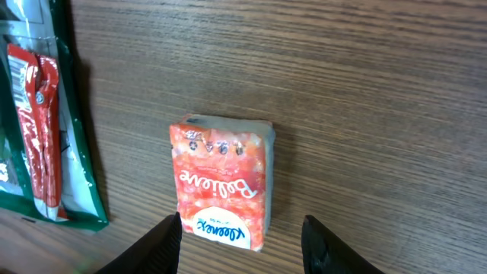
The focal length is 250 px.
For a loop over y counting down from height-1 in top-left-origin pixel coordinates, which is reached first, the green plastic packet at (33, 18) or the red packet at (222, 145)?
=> The red packet
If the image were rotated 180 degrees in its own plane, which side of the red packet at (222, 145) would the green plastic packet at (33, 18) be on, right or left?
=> Right
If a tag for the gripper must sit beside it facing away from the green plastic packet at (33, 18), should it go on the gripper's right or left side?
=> Right
